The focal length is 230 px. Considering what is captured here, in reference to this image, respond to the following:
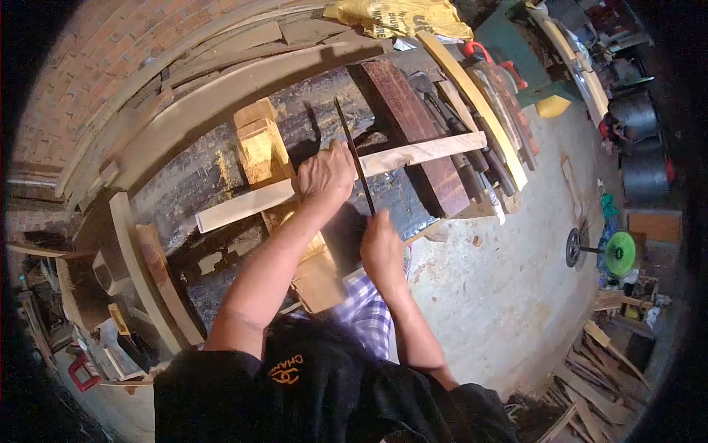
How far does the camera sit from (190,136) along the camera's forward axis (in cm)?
64.1

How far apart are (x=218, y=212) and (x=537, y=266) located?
1.977 m

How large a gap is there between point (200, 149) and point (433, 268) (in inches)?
46.64

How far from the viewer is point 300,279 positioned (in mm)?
379

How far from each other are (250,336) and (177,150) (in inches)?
32.64

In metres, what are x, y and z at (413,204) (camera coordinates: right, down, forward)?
(0.119, -0.036, 0.446)

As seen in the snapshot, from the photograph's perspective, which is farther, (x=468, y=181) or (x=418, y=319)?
(x=468, y=181)

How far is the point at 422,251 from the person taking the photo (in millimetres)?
1161

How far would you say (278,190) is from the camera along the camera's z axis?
0.349 m

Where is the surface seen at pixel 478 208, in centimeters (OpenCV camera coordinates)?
(41.2, -4.5, 67.6)

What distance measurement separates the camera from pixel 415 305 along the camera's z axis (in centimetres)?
33.8

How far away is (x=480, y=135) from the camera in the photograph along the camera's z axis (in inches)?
15.92

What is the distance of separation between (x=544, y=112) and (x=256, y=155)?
232.7cm

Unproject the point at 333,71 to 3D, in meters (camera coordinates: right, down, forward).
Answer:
(-0.044, -0.319, 0.404)

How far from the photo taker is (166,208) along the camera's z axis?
0.360m

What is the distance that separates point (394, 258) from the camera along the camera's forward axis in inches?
13.66

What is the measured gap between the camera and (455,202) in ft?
1.391

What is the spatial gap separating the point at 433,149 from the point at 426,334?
0.328 m

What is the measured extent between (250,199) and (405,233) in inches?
11.62

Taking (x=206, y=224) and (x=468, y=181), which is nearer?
(x=206, y=224)
